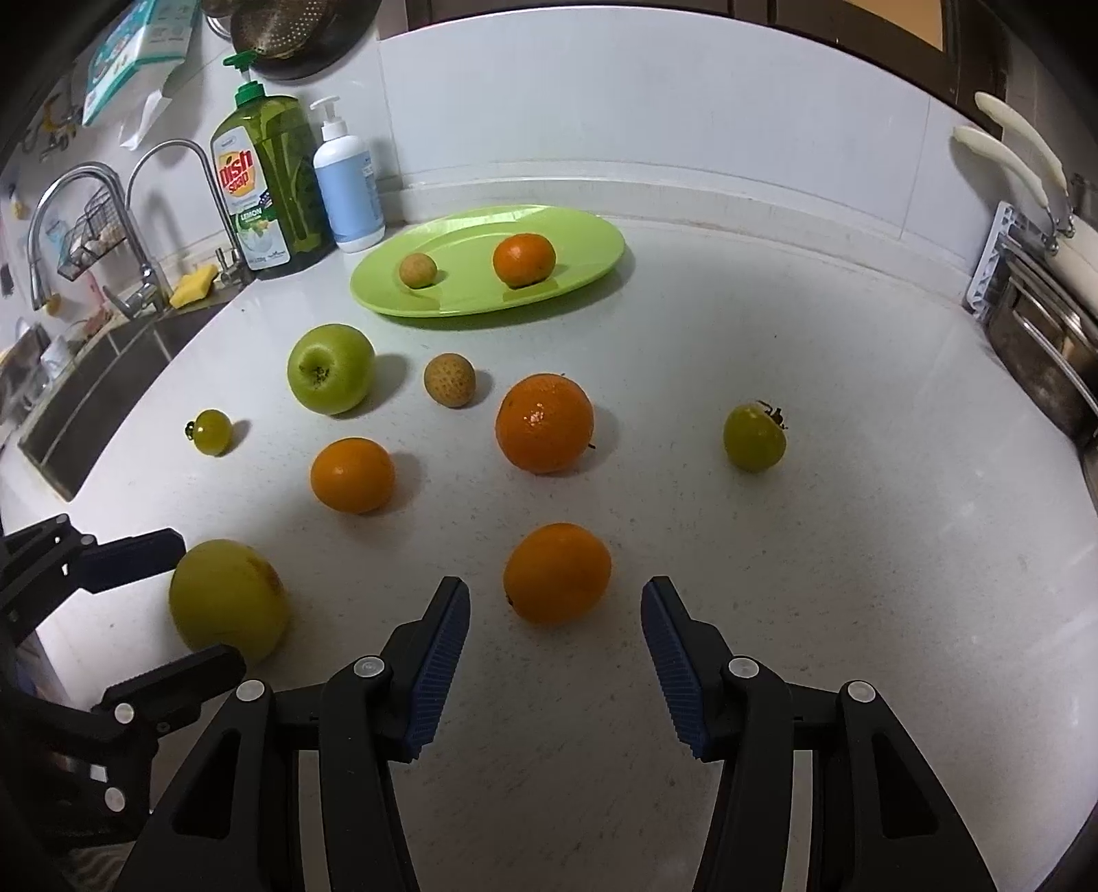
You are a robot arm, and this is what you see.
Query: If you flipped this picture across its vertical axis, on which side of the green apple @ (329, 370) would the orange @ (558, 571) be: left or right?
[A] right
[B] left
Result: [B]
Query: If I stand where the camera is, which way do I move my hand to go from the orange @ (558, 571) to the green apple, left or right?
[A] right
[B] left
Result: [B]
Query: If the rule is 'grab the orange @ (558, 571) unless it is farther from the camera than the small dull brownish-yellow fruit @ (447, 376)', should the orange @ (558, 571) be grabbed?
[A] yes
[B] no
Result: [A]
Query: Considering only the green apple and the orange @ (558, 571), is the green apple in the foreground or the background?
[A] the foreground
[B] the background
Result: [B]
